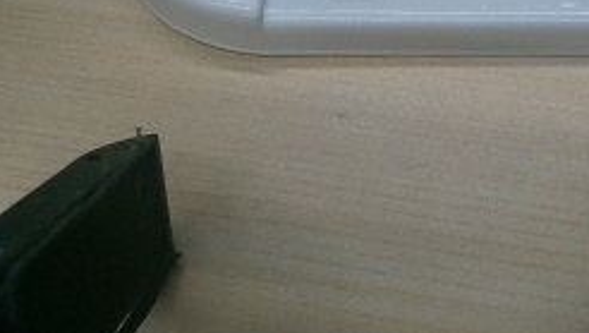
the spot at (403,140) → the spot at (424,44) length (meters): 0.02
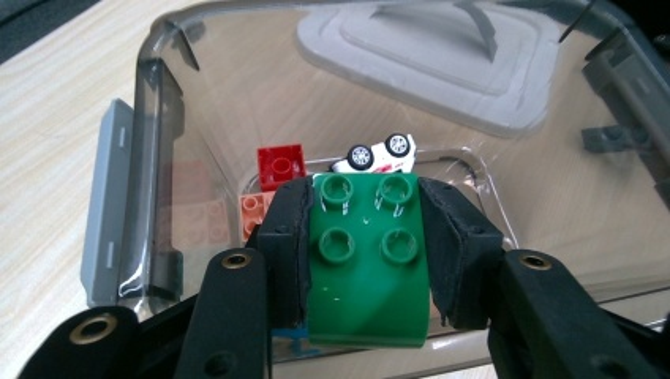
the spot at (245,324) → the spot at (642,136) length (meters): 0.21
